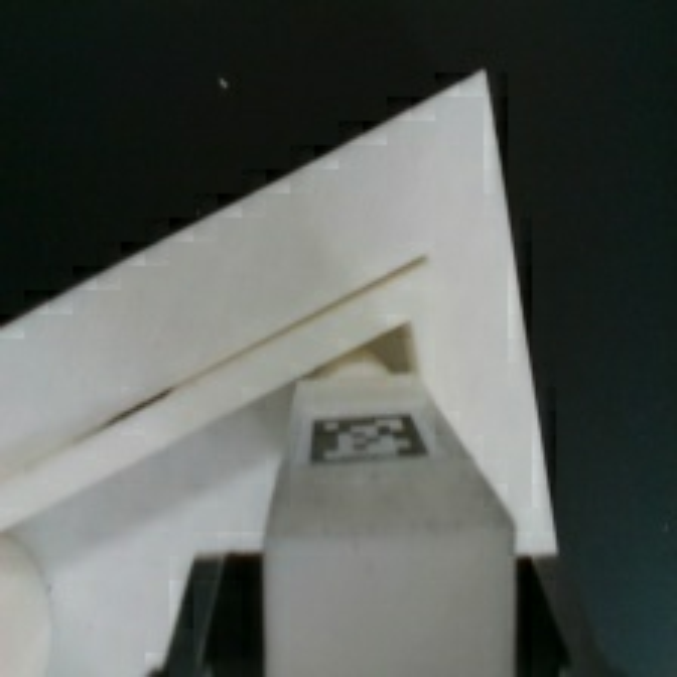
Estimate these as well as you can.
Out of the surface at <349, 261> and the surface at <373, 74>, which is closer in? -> the surface at <349, 261>
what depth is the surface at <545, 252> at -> 0.145 m
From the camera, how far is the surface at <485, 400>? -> 0.118 m
